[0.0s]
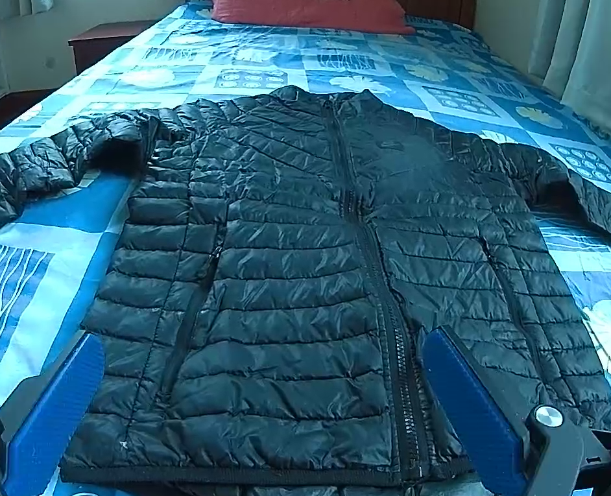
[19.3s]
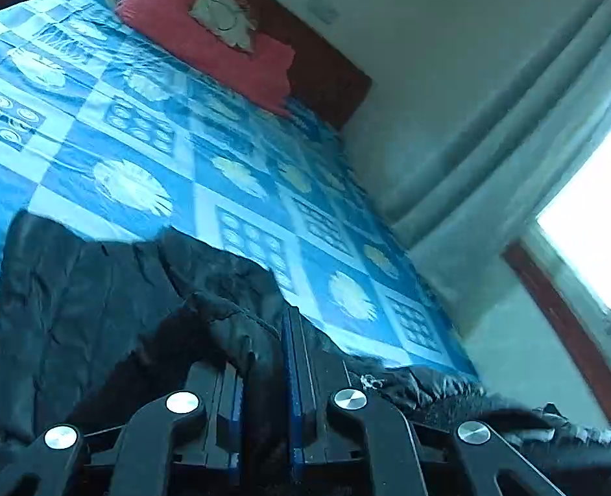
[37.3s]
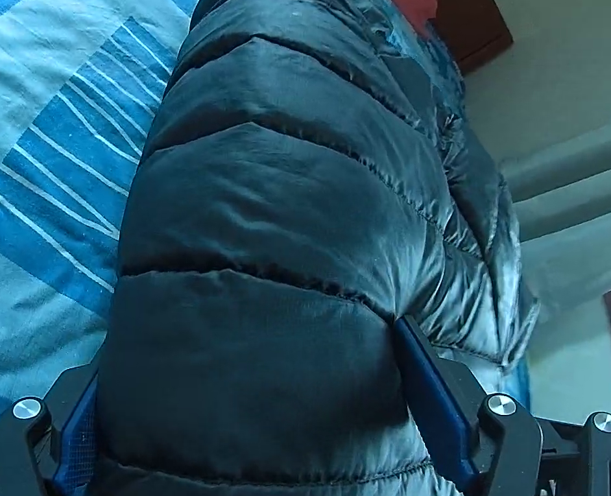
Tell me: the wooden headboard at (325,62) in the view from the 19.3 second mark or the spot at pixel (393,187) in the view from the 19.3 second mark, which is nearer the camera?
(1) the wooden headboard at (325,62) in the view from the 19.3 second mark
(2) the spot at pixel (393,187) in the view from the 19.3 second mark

(2) the spot at pixel (393,187) in the view from the 19.3 second mark

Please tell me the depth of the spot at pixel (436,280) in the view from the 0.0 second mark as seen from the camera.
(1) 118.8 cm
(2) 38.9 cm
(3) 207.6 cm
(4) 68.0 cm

(2) 38.9 cm

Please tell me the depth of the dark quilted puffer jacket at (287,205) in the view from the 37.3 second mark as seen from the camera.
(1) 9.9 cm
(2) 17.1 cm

(1) 9.9 cm

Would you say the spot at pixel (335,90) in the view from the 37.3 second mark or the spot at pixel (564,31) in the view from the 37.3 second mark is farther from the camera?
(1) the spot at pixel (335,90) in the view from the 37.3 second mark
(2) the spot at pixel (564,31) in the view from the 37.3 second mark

(2) the spot at pixel (564,31) in the view from the 37.3 second mark

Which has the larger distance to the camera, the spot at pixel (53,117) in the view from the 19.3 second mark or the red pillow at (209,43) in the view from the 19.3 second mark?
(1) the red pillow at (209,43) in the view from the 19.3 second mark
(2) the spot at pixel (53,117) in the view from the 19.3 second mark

(1) the red pillow at (209,43) in the view from the 19.3 second mark

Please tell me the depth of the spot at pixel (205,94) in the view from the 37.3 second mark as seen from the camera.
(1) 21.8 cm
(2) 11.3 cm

(2) 11.3 cm

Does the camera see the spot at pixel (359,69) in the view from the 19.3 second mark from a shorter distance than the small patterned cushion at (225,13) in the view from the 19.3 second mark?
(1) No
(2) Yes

(1) No

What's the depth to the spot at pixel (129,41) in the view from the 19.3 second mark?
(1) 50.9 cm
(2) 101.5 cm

(2) 101.5 cm

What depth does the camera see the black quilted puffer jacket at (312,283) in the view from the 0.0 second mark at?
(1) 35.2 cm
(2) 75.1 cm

(1) 35.2 cm

